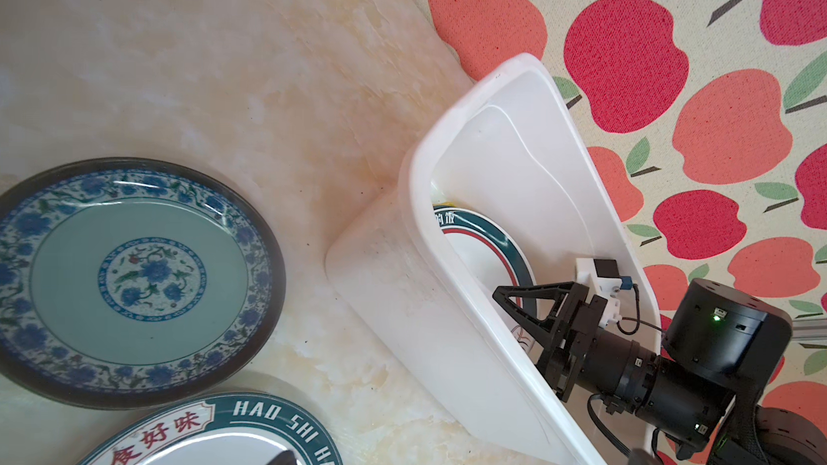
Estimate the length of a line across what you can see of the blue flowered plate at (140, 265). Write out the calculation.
Actual size ~ 15.0 cm
Opposite edges: (139, 159), (139, 407)
Size in the image = 407 - 159 = 248 px
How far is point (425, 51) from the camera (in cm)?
46.1
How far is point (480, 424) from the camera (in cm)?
34.4
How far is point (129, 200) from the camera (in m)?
0.221
